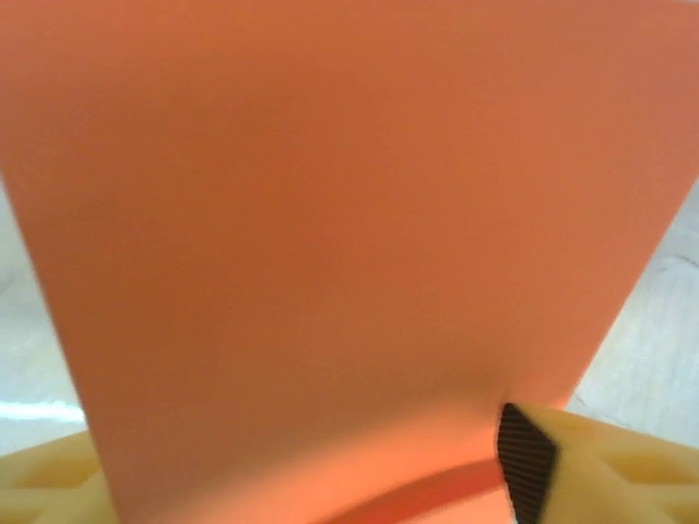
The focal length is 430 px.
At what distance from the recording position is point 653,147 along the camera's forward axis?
0.100 m

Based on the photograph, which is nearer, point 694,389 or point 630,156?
point 630,156

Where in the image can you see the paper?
(350, 218)

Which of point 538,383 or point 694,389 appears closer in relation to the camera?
point 538,383

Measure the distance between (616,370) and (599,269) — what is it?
0.141 ft

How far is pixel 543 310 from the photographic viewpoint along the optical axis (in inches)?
4.26

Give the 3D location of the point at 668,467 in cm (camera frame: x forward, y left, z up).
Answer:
(6.5, -4.9, -3.1)

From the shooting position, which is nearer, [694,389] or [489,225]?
[489,225]

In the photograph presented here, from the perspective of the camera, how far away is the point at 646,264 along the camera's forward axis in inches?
4.56

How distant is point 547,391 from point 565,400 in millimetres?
14

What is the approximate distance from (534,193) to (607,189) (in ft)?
0.072

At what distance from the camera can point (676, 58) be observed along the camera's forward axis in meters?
0.092

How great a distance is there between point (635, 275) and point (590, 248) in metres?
0.022

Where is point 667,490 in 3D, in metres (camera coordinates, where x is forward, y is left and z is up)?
(0.057, -0.043, -0.030)

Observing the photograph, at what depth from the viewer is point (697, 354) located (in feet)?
0.438

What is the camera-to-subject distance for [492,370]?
107 mm

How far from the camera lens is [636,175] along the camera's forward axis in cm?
10.2

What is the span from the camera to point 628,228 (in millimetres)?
109
